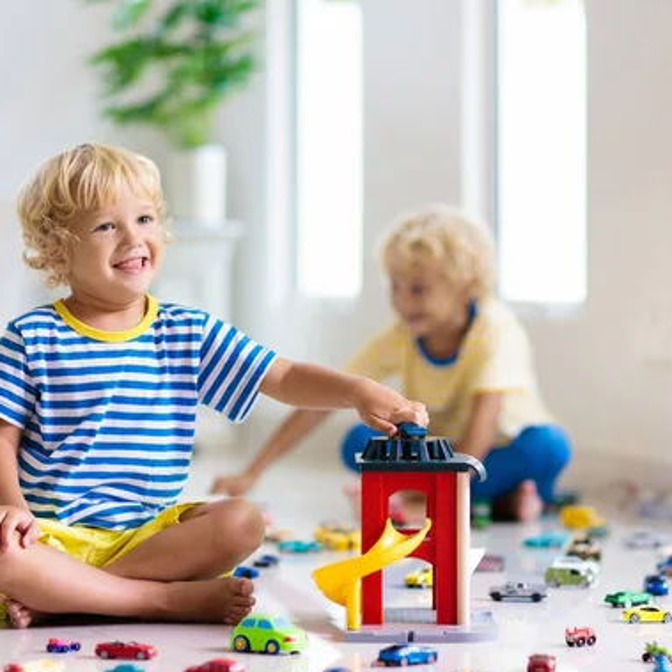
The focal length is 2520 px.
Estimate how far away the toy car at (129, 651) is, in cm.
288.9
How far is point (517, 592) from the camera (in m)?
3.30
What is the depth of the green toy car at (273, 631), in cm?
293.1
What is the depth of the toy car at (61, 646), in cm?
293.4
